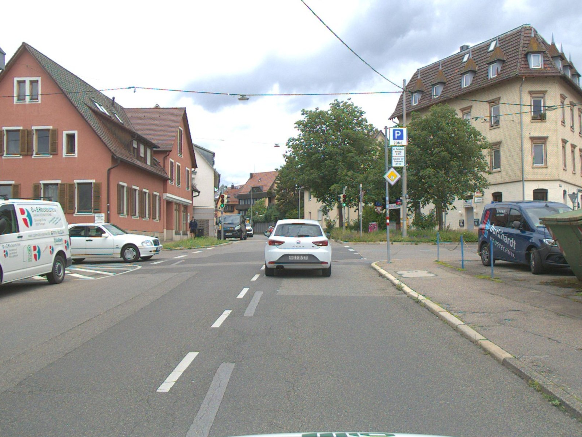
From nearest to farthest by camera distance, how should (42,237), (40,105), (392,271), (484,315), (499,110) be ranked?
1. (484,315)
2. (42,237)
3. (392,271)
4. (40,105)
5. (499,110)

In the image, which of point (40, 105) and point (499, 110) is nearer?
point (40, 105)

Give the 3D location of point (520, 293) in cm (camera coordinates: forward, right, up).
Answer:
(1066, 424, -132)

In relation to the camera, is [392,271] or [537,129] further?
[537,129]

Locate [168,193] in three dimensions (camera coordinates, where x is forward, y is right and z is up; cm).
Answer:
(4100, -840, 162)

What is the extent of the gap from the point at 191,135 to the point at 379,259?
28.4 m

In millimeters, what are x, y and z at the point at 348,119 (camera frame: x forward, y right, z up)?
(46293, 4539, 7441)

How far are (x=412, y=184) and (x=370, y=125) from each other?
1357 centimetres

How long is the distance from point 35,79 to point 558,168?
1387 inches

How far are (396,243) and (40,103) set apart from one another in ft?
66.9

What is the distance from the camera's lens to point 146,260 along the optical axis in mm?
23012

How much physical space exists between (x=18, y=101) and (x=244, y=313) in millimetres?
27177

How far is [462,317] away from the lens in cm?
872

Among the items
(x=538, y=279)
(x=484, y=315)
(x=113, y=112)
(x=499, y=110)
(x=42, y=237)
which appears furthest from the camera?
(x=499, y=110)

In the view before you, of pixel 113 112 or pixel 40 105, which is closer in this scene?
pixel 40 105

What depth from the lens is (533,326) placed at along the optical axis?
7704 mm

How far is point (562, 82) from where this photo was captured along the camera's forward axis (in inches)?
1747

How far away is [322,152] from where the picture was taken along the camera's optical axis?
47.3 meters

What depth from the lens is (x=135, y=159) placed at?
3516 centimetres

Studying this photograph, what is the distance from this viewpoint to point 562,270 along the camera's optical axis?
14591 millimetres

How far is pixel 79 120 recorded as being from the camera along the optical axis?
1230 inches

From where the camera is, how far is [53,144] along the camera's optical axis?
31.3m

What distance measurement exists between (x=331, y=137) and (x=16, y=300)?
3667 centimetres
